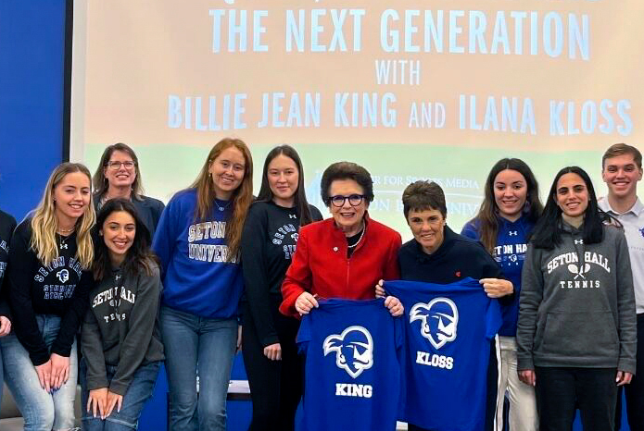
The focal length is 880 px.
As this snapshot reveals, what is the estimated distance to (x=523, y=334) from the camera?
328 centimetres

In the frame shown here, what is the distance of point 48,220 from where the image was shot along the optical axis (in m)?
3.42

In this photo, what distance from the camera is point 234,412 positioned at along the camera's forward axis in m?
5.32

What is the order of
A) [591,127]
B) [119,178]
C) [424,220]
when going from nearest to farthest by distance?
[424,220], [119,178], [591,127]

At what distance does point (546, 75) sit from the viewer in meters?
5.11

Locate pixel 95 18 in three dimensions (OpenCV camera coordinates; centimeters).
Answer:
(-134, -117, 530)

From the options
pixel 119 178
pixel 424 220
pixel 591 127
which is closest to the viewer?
pixel 424 220

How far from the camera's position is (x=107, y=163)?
4.36 m

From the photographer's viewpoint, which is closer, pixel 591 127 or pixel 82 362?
pixel 82 362

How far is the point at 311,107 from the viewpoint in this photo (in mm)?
5215

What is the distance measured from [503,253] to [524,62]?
1.94 m

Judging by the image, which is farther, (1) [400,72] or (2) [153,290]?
(1) [400,72]

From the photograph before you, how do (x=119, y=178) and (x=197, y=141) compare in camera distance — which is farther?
(x=197, y=141)

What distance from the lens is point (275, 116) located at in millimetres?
5221

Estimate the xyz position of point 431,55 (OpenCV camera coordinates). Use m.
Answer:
(0.64, -0.93, 5.14)

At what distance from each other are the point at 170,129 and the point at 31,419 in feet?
7.51

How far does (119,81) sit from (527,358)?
10.2 ft

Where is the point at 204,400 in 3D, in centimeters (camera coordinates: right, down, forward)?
(-48, 77, 365)

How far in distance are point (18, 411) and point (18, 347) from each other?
0.72 meters

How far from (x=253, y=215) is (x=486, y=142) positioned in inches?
80.4

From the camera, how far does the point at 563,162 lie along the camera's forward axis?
5113 mm

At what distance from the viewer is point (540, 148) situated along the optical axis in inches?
201

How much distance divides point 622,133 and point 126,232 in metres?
3.01
